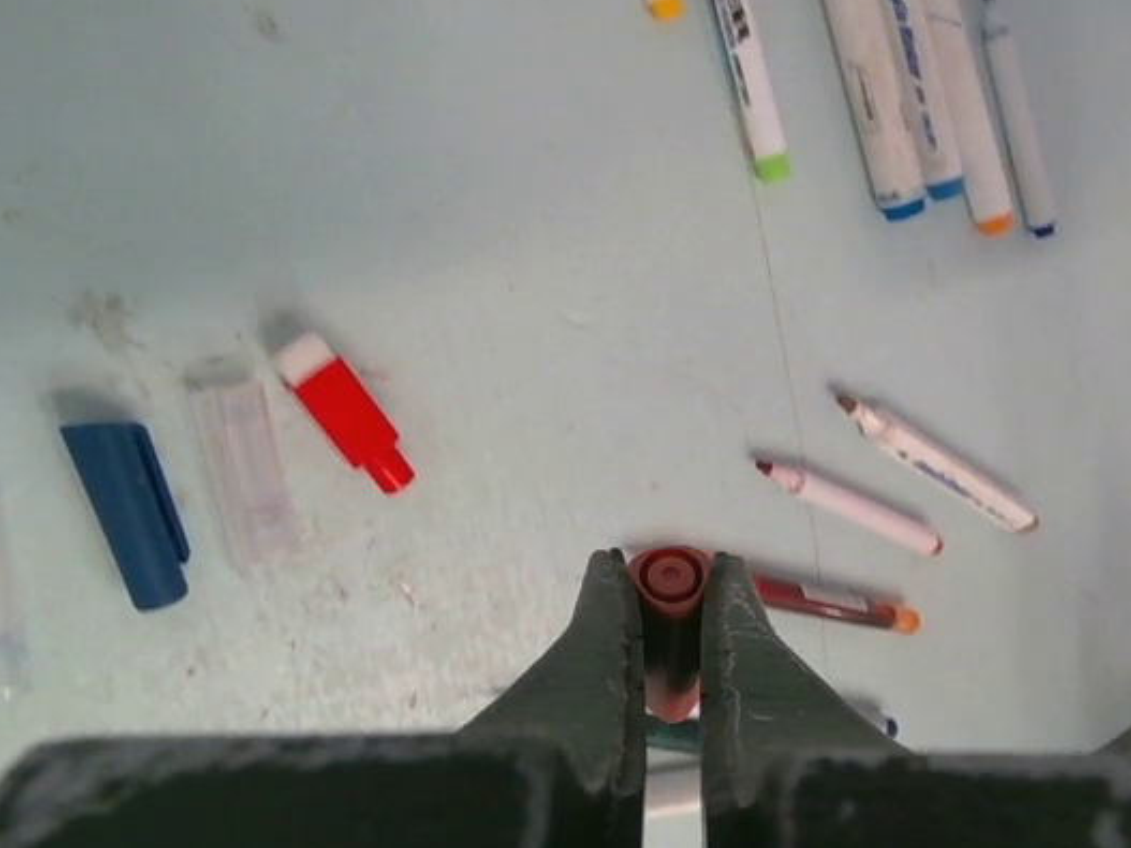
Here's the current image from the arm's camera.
Query: How long do you think the blue pen cap located at (108,447) is?
Result: 1.6 inches, roughly.
Query: For the white pen located at (885,430) and the blue pen cap located at (108,447), whose distance to the camera is larger?
Result: the white pen
Query: How far is the blue pen cap located at (108,447) to the red cap located at (329,389)?
Result: About 1.7 inches apart.
Query: Distance of the red cap located at (329,389) from the lens?
Result: Close to 8.0 inches.
